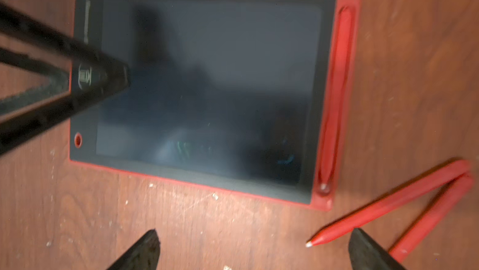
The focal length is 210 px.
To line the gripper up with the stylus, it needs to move 8.9cm right.
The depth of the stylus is 14.1cm.
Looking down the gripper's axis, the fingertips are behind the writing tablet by 8.8cm.
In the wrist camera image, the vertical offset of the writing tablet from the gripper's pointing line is 4.2cm up.
